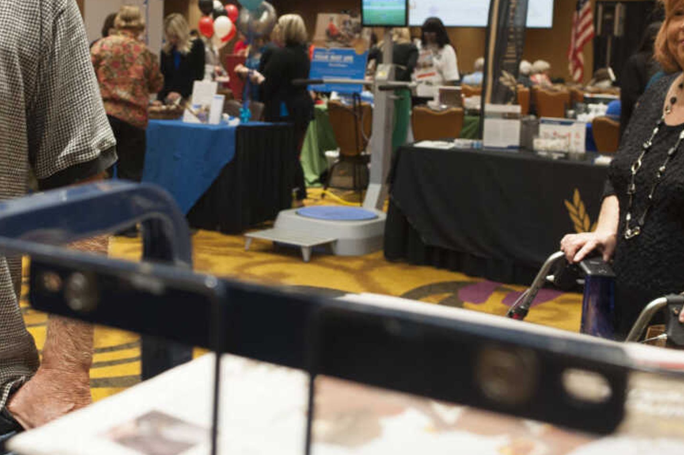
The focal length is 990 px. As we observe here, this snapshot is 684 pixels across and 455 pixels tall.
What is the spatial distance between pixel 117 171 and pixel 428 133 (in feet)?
8.98

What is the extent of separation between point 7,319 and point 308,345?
0.78 metres

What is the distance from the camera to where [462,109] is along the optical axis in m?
8.51

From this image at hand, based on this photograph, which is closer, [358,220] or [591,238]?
[591,238]

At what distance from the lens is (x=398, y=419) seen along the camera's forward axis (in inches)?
14.4

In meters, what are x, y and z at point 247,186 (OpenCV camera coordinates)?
(-0.62, -0.27, 6.38)

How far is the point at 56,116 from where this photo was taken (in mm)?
1096

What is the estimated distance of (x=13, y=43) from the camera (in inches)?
40.8

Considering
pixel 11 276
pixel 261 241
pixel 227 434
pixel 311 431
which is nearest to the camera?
pixel 311 431

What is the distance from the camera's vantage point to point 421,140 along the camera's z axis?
312 inches

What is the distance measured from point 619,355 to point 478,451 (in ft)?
0.22

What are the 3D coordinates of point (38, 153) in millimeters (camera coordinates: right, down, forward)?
(-351, -85, 1112)

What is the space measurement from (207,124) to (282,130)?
0.70 m

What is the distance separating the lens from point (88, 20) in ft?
36.4

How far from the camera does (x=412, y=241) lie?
5.88 meters

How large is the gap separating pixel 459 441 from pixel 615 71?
17261mm

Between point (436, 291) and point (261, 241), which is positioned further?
point (261, 241)

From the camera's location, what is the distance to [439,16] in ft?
56.2

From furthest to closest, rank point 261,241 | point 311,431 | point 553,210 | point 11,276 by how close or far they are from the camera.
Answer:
point 261,241, point 553,210, point 11,276, point 311,431

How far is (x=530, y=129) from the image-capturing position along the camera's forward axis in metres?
5.47

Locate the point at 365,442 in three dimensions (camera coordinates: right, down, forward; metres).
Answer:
(0.01, 0.08, 0.36)

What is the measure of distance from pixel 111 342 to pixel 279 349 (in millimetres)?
837

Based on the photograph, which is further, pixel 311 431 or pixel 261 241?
pixel 261 241
